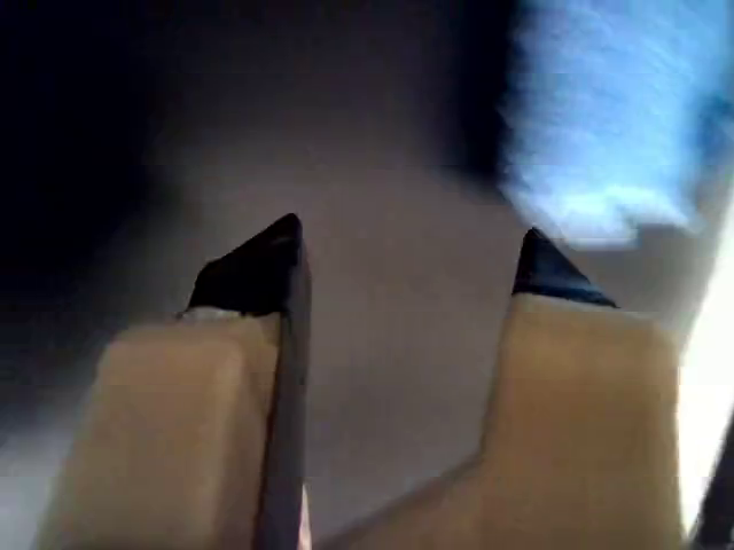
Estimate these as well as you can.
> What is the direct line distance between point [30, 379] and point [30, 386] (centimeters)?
I'd say 0.2cm.
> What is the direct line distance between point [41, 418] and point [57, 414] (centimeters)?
I'd say 0.4cm.
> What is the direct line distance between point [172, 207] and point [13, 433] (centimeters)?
I'd say 6.8cm.
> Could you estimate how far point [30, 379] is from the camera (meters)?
The depth is 0.140m.
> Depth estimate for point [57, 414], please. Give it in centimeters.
Its depth is about 14.5cm.
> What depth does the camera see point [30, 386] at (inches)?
5.5in from the camera.
